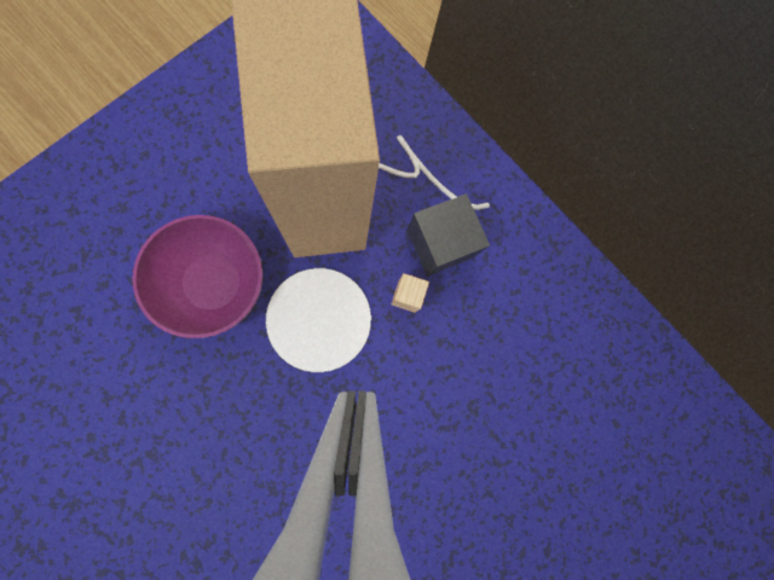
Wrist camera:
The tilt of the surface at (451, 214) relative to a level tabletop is 0 deg.
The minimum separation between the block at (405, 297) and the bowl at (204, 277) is 4 inches.
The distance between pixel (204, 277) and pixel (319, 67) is 9 inches.
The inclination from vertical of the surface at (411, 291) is 90 deg.
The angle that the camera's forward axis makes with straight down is 10 deg.
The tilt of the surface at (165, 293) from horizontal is 44 deg.
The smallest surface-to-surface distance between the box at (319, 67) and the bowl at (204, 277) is 1 inch.
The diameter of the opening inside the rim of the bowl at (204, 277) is 4 inches.
